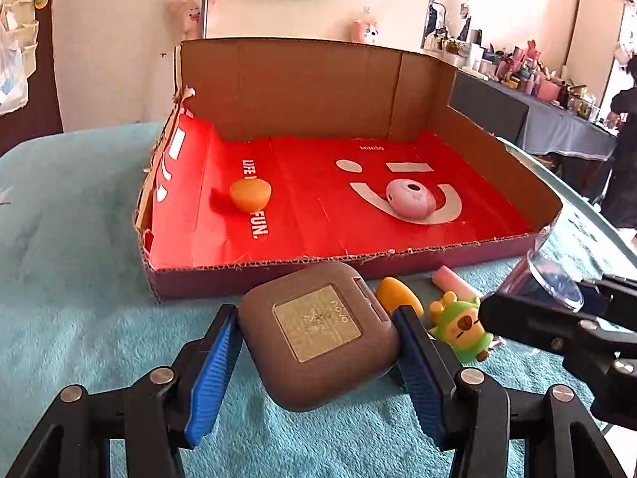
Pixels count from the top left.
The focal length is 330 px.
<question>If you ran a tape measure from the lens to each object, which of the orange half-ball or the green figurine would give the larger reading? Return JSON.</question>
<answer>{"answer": "the orange half-ball"}</answer>
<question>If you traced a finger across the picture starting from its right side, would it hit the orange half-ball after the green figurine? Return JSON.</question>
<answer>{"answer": "yes"}</answer>
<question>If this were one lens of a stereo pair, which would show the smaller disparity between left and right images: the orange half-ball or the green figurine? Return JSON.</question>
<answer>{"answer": "the orange half-ball"}</answer>
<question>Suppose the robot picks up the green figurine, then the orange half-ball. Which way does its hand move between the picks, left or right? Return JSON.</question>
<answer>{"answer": "left"}</answer>
